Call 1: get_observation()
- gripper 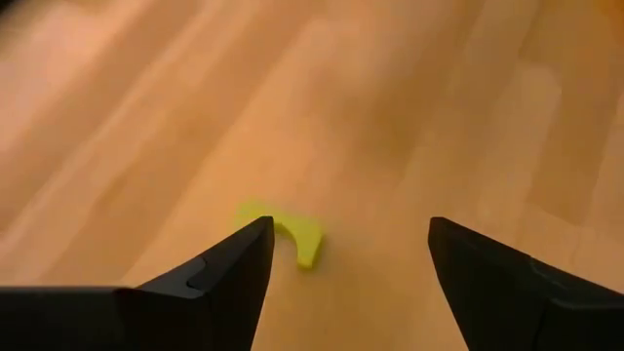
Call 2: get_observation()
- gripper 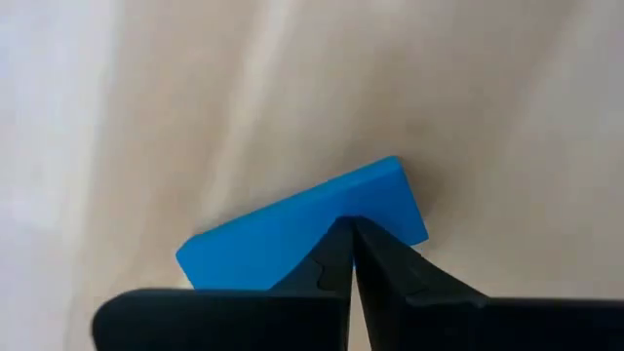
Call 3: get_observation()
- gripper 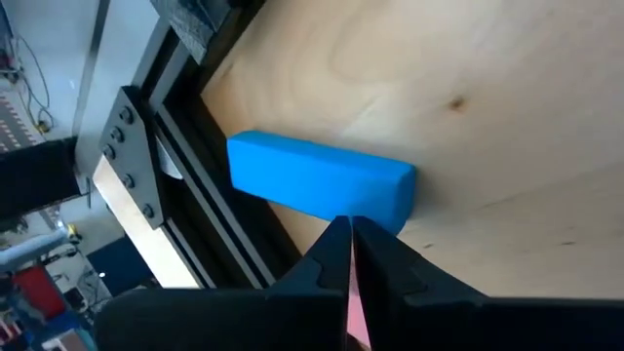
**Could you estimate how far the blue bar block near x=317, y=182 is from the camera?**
12 centimeters

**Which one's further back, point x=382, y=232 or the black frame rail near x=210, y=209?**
the black frame rail near x=210, y=209

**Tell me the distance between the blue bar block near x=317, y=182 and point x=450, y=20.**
6 centimeters

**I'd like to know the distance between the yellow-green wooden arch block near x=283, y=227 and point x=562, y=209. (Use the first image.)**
22 centimeters

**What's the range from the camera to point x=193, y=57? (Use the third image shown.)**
11 centimeters

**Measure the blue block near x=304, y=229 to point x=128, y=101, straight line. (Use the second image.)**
7 centimeters

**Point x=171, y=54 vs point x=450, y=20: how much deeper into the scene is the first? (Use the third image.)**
4 centimeters

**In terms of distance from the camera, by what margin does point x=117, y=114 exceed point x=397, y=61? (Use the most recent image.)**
6 centimeters

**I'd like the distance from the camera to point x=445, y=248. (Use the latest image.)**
11 centimeters

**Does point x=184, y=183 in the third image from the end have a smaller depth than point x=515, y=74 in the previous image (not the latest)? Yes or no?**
no

